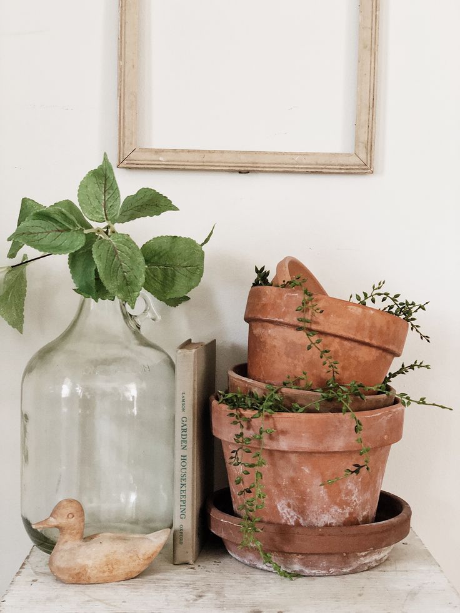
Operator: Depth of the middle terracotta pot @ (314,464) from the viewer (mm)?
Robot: 843mm.
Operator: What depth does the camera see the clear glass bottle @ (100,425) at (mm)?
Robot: 950mm.
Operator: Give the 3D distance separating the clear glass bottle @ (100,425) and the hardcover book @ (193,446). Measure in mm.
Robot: 112mm.
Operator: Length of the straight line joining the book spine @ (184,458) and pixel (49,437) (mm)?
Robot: 154mm.
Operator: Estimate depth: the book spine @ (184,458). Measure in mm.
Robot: 896mm.
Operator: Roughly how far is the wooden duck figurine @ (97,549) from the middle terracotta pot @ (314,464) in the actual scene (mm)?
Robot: 216mm.
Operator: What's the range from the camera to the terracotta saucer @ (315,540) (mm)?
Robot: 842mm.
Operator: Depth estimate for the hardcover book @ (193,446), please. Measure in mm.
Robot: 899mm.
